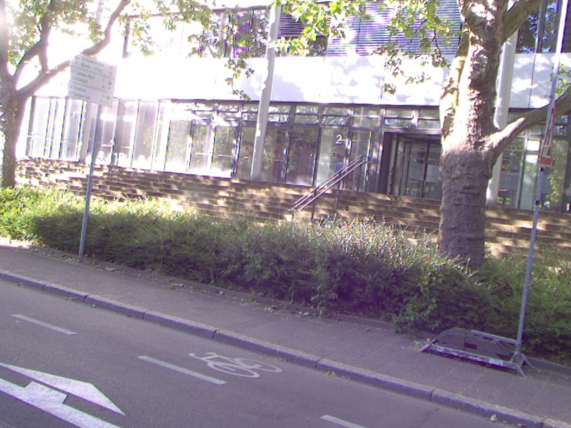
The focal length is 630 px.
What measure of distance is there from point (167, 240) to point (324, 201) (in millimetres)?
7964

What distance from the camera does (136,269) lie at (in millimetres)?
10925

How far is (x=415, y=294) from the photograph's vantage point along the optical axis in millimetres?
8371

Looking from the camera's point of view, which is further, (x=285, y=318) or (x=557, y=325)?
(x=285, y=318)

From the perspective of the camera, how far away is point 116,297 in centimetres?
879

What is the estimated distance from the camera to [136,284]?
9912 mm

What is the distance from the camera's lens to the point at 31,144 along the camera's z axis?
107ft

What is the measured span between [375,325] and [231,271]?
2.47 metres

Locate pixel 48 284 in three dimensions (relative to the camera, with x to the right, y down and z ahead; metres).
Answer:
(-3.46, 0.99, 9.10)

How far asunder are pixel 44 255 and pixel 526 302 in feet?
27.9

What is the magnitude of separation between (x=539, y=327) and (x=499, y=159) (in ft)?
7.78

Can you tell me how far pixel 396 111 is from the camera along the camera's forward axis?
2737cm

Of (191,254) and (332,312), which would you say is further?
(191,254)

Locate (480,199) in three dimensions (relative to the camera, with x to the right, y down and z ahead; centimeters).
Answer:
(266, -19, 866)

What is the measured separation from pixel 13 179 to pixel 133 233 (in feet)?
13.7

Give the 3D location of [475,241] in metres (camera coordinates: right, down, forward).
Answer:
(2.59, 0.36, 8.68)

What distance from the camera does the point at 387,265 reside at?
877cm

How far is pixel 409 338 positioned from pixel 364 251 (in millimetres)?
1428

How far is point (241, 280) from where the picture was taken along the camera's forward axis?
979 cm

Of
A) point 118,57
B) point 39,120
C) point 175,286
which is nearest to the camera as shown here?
point 175,286

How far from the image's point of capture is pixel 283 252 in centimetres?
975

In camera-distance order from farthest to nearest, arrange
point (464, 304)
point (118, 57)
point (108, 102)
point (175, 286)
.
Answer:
point (118, 57) → point (108, 102) → point (175, 286) → point (464, 304)
